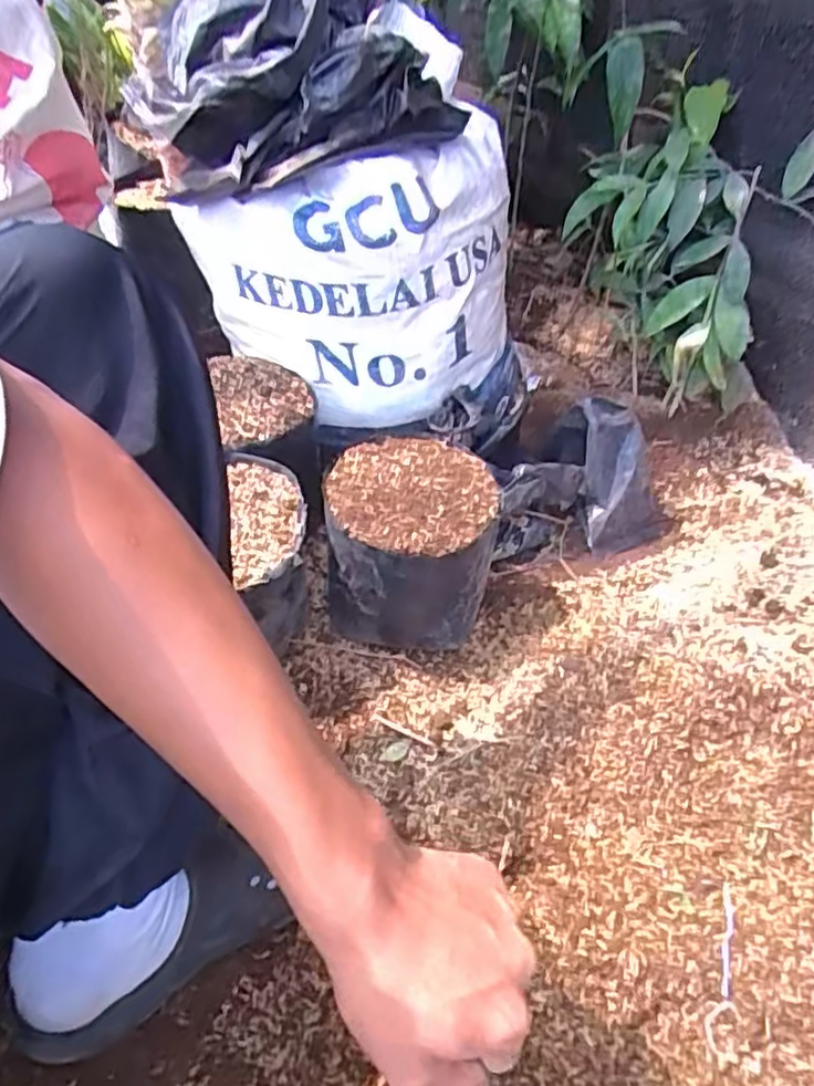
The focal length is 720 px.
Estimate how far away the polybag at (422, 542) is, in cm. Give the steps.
Opposite edges: (405, 435), (405, 651)
Actual span ≈ 21.7 cm
Span in pixels = 651 − 435 = 216 px
Depth = focal length × actual span / span in pixels = 720 × 21.7 / 216 = 72.3 cm
